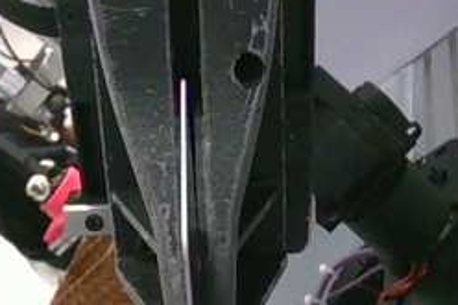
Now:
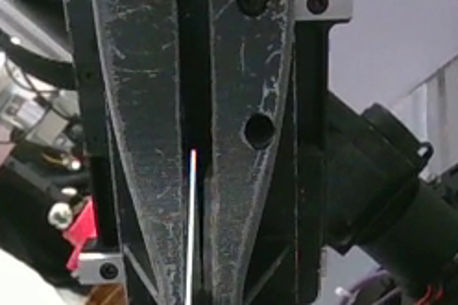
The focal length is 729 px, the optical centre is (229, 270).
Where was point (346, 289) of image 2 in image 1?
[329, 266]
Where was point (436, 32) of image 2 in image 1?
[424, 13]
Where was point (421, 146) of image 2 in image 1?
[410, 126]
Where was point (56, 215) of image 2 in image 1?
[33, 187]
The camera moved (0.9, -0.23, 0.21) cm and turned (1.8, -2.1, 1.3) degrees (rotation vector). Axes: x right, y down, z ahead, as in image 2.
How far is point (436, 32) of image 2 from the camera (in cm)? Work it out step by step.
Match in image 1: (424, 13)
Lens distortion: small
With the camera's turn undone = (424, 13) rotated by (-1.8, 2.1, -1.3) degrees = (445, 31)
Shift in x = 445 − 436 = 9 px, too small to triangulate
Estimated depth ≈ 70.3 cm
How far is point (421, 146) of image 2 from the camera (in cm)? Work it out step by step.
Match in image 1: (410, 126)
Lens distortion: small
With the camera's turn undone = (410, 126) rotated by (-1.8, 2.1, -1.3) degrees = (434, 144)
Shift in x = 434 − 421 = 13 px
Pixels from centre = 434 − 229 = 205 px
Depth = (focal length × move right − pixels from centre × move ahead) ÷ shift = (729 × 0.9 − 205 × 0.21) ÷ 13 = (656.1 − 43.05) ÷ 13 = 613.05 ÷ 13 = 47.2 cm
